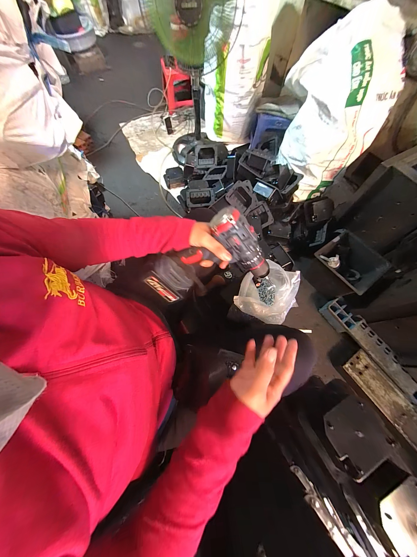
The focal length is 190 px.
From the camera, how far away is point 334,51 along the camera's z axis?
2.470 ft

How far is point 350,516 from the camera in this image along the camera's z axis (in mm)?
447

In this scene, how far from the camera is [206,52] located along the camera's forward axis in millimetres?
1033

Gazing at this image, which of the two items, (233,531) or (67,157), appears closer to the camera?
(233,531)

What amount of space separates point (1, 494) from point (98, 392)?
0.258 feet

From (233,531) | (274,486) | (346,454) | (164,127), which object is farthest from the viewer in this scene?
(164,127)

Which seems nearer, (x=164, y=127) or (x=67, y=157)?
(x=67, y=157)

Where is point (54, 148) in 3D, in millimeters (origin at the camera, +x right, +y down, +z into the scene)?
(-390, -328, 476)

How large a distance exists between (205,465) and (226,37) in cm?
166.0

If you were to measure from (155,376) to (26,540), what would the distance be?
20.9 cm

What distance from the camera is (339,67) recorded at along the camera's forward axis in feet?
2.513

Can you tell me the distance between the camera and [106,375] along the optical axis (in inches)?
8.09

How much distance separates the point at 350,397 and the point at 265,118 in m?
1.509

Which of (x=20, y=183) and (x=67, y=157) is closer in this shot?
(x=20, y=183)

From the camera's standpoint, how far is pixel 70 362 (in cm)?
19.8

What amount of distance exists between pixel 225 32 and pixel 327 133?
76.5 cm

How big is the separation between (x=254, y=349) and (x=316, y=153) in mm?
999

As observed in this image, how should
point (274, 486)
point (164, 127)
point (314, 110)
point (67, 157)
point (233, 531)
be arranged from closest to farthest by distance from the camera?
point (233, 531) < point (274, 486) < point (314, 110) < point (67, 157) < point (164, 127)

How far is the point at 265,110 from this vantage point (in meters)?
1.196

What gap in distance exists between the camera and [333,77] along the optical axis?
786mm

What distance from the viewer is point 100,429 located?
18.2cm

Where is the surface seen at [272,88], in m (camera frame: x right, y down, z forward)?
(0.470, -1.395, 1.390)

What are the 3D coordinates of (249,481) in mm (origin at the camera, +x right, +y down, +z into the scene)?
(122, 600, 558)
